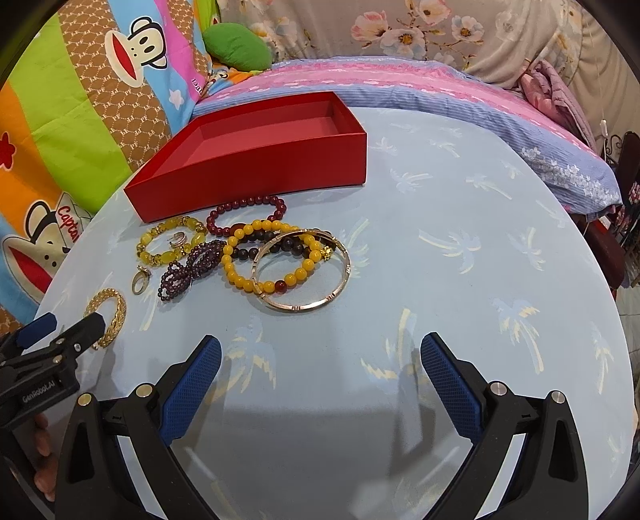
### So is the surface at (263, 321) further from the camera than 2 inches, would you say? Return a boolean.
true

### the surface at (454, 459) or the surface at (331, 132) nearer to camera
surface at (454, 459)

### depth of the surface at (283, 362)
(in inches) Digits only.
4.9

